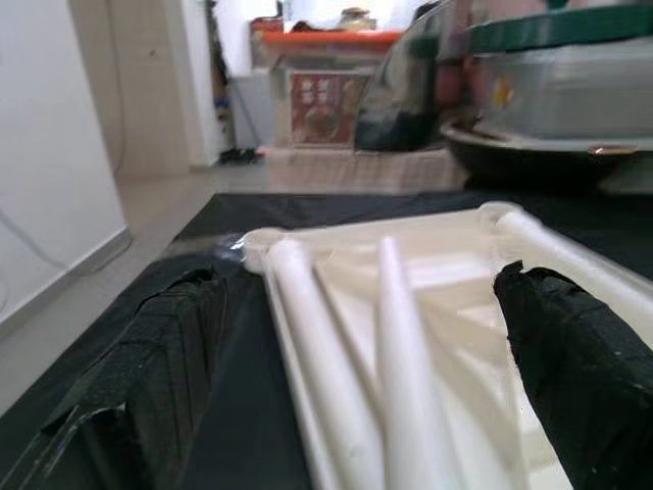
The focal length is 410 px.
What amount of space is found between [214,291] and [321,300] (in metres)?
0.29

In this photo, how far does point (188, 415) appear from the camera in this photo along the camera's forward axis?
77 mm

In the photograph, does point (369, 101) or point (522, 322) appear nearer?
point (522, 322)

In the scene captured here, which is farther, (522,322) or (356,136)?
(356,136)

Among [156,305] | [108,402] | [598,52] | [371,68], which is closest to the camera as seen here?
[108,402]

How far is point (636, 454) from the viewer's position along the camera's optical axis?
2.46 inches

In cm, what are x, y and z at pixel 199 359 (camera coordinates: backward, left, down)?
(-8.3, 2.5, 2.3)

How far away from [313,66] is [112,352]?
1.08 meters

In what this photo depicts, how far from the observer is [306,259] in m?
0.43

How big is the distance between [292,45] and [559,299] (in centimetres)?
108.5

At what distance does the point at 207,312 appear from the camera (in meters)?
0.09

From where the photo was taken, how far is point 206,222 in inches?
25.16

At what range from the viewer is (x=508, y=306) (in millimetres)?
100

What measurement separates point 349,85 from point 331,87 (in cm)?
4.7

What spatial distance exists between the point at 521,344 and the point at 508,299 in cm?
1.2

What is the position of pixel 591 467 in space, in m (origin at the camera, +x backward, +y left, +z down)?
(-0.069, -0.044, 0.037)

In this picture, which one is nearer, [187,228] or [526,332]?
[526,332]

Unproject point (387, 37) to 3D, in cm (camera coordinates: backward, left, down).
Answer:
(-99.0, -14.6, -49.4)

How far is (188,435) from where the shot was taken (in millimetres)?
77

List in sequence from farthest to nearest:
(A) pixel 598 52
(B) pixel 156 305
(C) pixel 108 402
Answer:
(A) pixel 598 52 → (B) pixel 156 305 → (C) pixel 108 402

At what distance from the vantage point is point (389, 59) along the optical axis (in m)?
1.01

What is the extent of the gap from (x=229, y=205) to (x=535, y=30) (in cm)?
59.3

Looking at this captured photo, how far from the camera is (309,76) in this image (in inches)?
41.27
